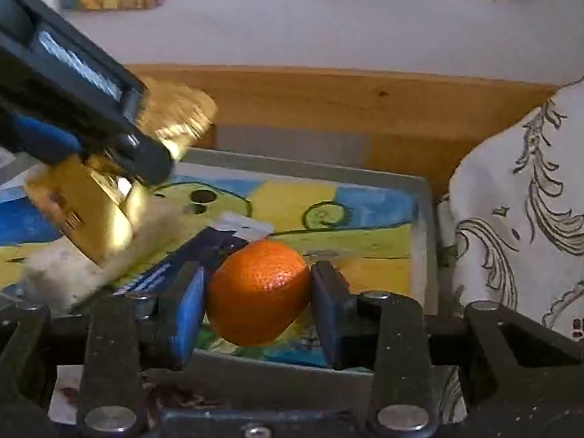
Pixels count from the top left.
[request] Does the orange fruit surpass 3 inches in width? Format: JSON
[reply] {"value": false}
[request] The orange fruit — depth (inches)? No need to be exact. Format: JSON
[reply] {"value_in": 5}
